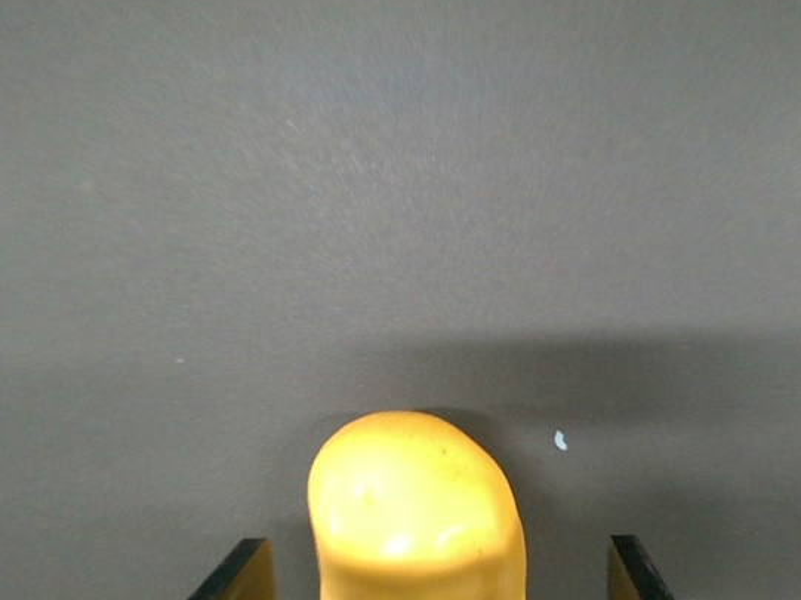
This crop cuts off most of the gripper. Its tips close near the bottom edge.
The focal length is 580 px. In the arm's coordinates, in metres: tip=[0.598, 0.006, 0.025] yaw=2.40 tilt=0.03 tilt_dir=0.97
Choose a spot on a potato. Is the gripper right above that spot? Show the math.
Potato: pixel (419, 551)
Going straight down, the gripper lands at: (442, 574)
Error right in the picture ~ -0.004 m
Error up in the picture ~ 0.015 m
Picture right, in the arm's axes = (cos(yaw), sin(yaw)) = (cos(2.40), sin(2.40)) = (-0.737, 0.675)
Picture up, in the arm's axes = (-sin(yaw), cos(yaw)) = (-0.675, -0.737)
Move = error right * picture right + error up * picture up = -0.004 * (-0.737, 0.675) + 0.015 * (-0.675, -0.737) = (-0.007, -0.014) m
New position = tip + move = (0.598, 0.006) + (-0.007, -0.014) = (0.591, -0.008) m
Length of the move = sqrt((-0.007)**2 + (-0.014)**2) = 0.016 m
Lined up (within 0.02 m)? 0.016 < 0.02, so yes
